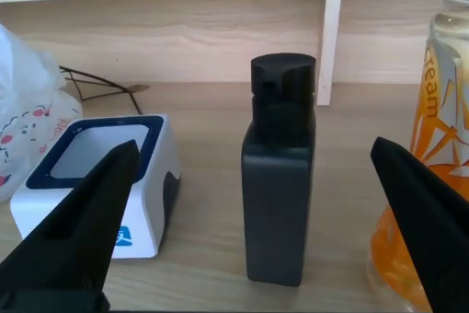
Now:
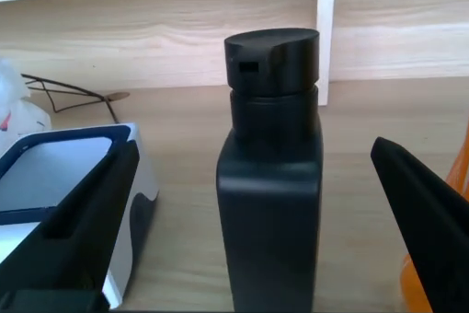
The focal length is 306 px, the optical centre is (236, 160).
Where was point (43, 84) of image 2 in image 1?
[71, 74]
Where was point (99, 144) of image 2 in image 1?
[138, 131]
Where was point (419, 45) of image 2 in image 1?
[416, 54]
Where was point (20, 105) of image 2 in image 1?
[57, 94]
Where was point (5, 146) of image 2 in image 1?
[50, 129]
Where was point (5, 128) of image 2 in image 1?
[47, 113]
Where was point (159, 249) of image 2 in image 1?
[184, 217]
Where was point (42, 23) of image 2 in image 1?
[73, 18]
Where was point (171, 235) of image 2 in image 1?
[193, 207]
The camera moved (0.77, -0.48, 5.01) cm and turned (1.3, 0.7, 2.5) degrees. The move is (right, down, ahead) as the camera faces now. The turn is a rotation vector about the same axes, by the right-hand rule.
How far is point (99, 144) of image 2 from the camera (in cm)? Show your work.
Same point in image 1: (138, 131)
Lens distortion: small
With the camera's turn undone = (138, 131) rotated by (-1.3, -0.7, -2.5) degrees = (133, 142)
Shift in x = 133 − 99 = 34 px
Pixels from centre = 133 − 236 = -103 px
Depth = (focal length × move right − pixels from centre × move ahead) ÷ shift = (306 × 0.77 − (-103) × 5.01) ÷ 34 = (235.62 − (-516.03)) ÷ 34 = 751.65 ÷ 34 = 22.1 cm
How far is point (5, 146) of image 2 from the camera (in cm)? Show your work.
Same point in image 1: (50, 129)
Lens distortion: small
With the camera's turn undone = (50, 129) rotated by (-1.3, -0.7, -2.5) degrees = (44, 144)
Shift in x = 44 − 5 = 39 px
Pixels from centre = 44 − 236 = -192 px
Depth = (focal length × move right − pixels from centre × move ahead) ÷ shift = (306 × 0.77 − (-192) × 5.01) ÷ 39 = (235.62 − (-961.92)) ÷ 39 = 1197.54 ÷ 39 = 30.7 cm
